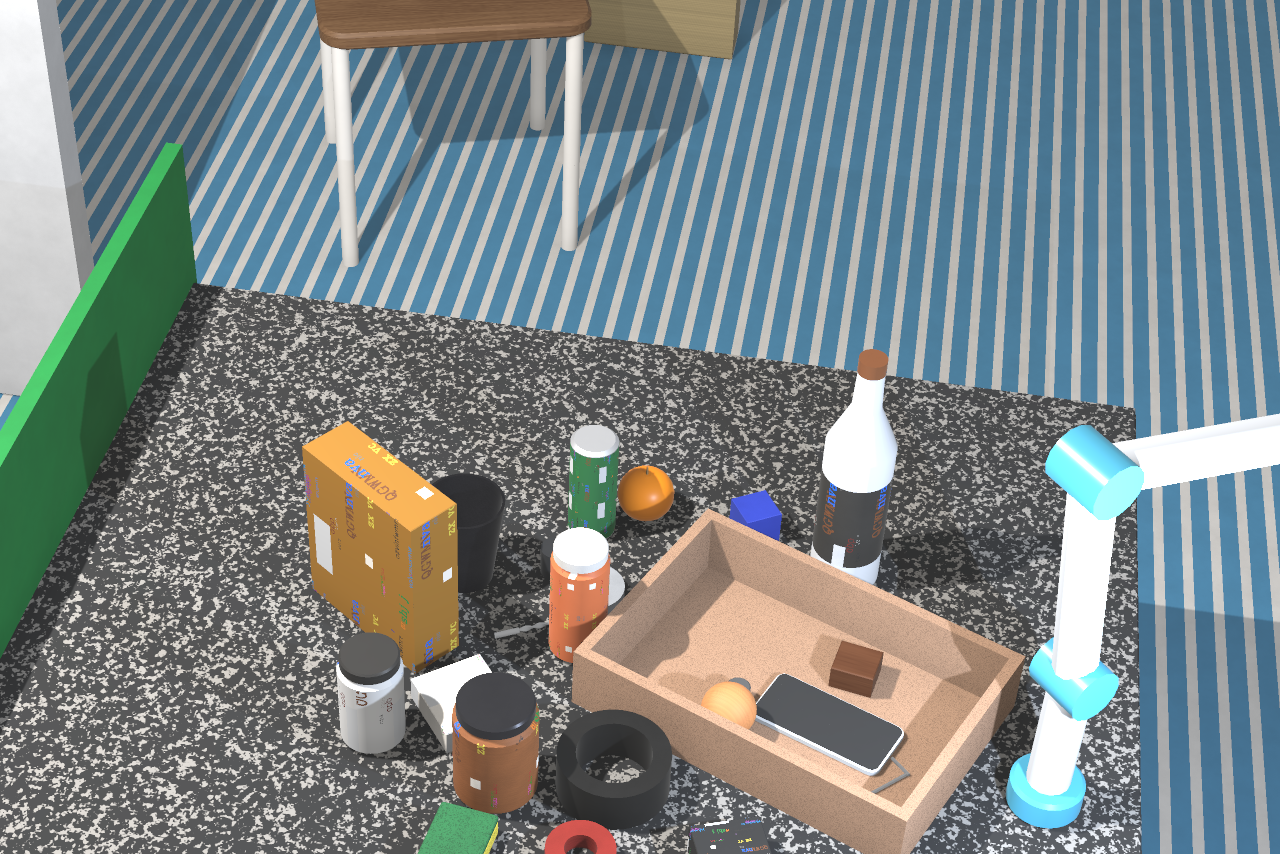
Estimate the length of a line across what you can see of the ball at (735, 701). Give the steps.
Physical size ≈ 5.2 cm
Opposite edges: (709, 689), (756, 712)
Apparent size = √((756 - 709)² + (712 - 689)²) = 52 px
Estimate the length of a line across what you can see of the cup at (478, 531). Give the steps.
Physical size ≈ 11.9 cm
Opposite edges: (464, 473), (490, 580)
Apparent size = √((490 - 464)² + (580 - 473)²) = 110 px
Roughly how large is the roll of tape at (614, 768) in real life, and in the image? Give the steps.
Physical size ≈ 12.3 cm
Opposite edges: (614, 709), (614, 829)
Apparent size = 829 - 709 = 120 px
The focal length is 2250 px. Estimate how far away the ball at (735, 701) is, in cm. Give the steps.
Distance = focal length · physical size / apparent size = 2250 · 5.2 / 52 = 225.0 cm
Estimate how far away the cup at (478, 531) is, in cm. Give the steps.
Distance = focal length · physical size / apparent size = 2250 · 11.9 / 110 = 243.4 cm
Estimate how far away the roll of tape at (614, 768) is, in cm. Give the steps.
Distance = focal length · physical size / apparent size = 2250 · 12.3 / 120 = 230.6 cm
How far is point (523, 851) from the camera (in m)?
2.170
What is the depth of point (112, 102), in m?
4.208
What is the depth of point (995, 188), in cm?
411.9
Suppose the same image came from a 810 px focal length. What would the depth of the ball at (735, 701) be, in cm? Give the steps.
Distance = focal length · physical size / apparent size = 810 · 5.2 / 52 = 81.0 cm
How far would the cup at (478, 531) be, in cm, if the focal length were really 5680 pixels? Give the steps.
Distance = focal length · physical size / apparent size = 5680 · 11.9 / 110 = 614.5 cm
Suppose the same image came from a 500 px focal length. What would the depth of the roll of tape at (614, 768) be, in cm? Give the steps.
Distance = focal length · physical size / apparent size = 500 · 12.3 / 120 = 51.2 cm
